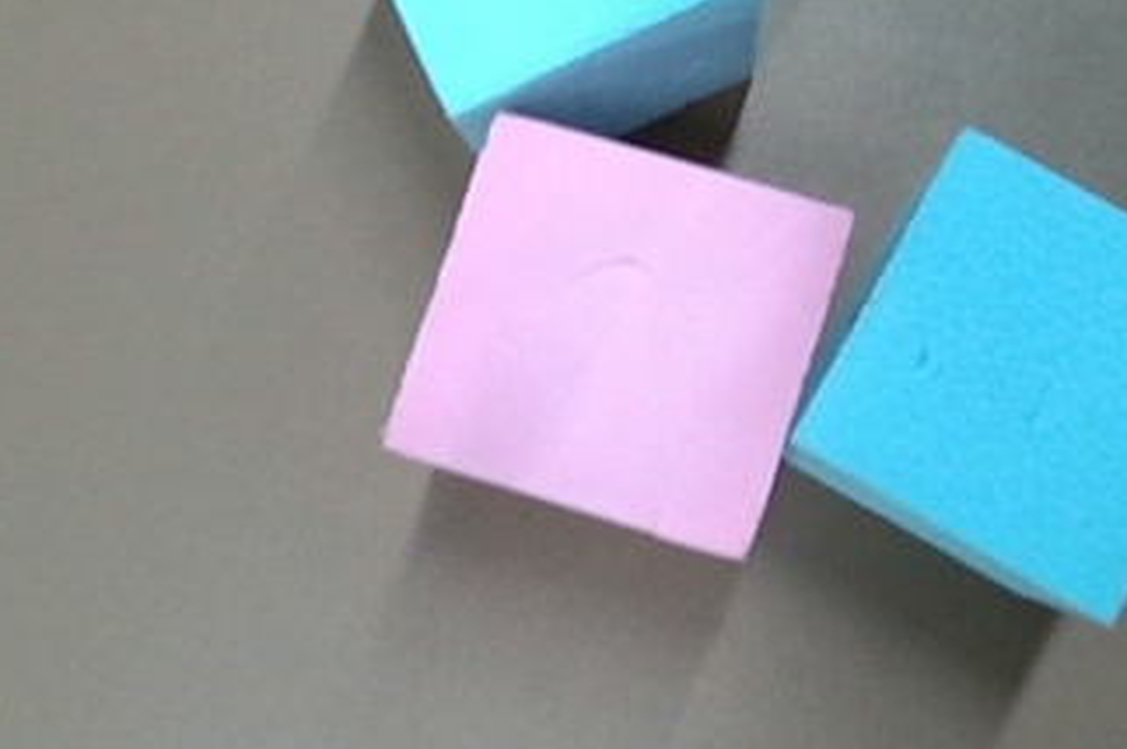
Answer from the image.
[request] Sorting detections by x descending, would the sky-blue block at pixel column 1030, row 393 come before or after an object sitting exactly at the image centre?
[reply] before
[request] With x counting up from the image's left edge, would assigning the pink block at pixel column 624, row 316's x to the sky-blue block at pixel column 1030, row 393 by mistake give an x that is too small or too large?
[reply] too small
